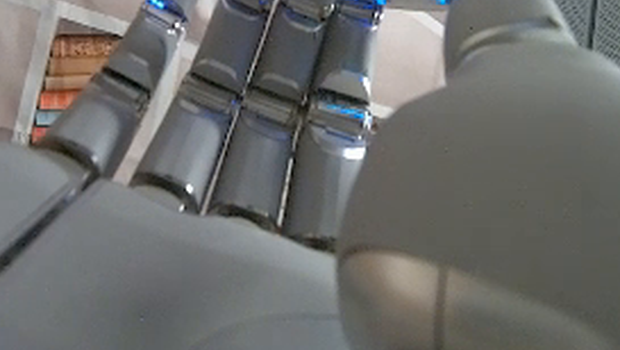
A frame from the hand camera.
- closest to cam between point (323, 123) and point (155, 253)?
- Point (155, 253) is closer.
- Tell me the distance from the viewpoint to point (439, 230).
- Somewhere near 5.3 cm.
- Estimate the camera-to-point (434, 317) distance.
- Point (434, 317) sits about 5.2 cm away.
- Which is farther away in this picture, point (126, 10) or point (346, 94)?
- That's point (126, 10).
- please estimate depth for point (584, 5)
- The depth is 154.2 cm.
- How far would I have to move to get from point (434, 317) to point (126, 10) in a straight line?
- Just about 63.4 cm.
